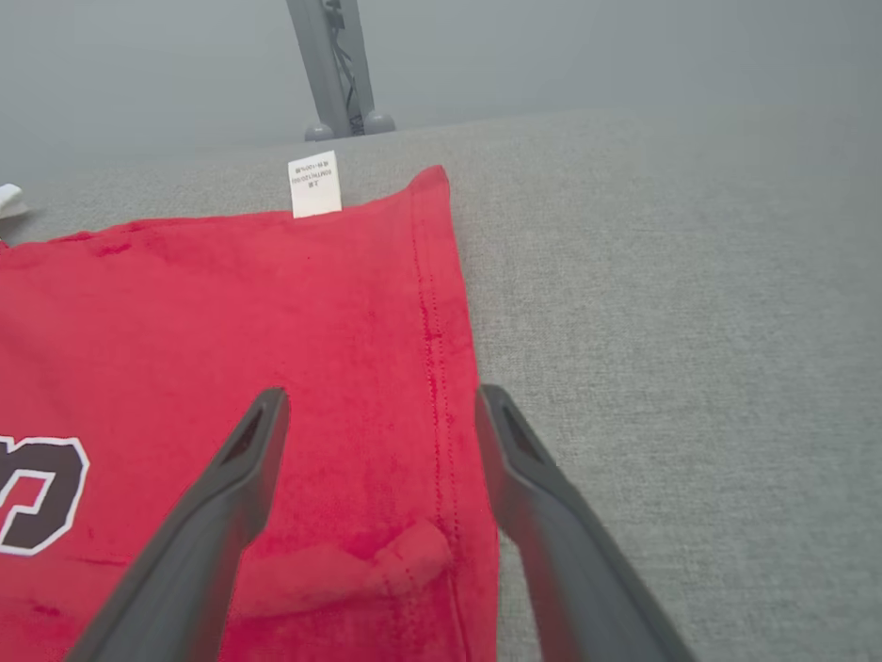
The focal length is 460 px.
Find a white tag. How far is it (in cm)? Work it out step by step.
Location: (311, 170)
Edges: (310, 156), (318, 214)
Size in pixels = sqrt((318 - 310)^2 + (214 - 156)^2) = 59 px
Physical size ≈ 3.0 cm
Distance from the camera = focal length * physical size / size in pixels = 460 * 3.0 / 59 = 23.4 cm
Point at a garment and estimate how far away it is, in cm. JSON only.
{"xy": [18, 385], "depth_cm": 19.1}
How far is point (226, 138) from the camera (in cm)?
59.2
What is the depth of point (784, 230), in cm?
19.4
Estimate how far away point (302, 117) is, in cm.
56.9
